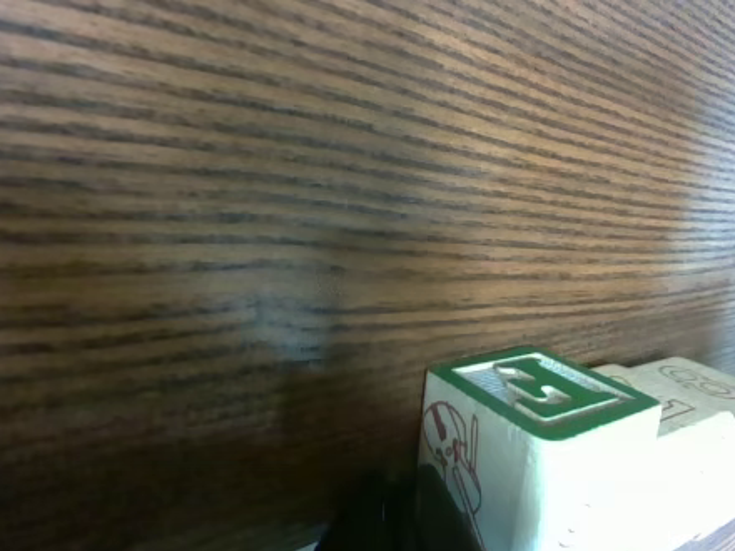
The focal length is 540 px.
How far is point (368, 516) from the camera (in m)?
0.073
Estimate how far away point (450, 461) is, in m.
0.092
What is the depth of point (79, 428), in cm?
6.4
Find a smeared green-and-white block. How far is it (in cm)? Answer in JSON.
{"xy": [540, 431], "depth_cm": 7.8}
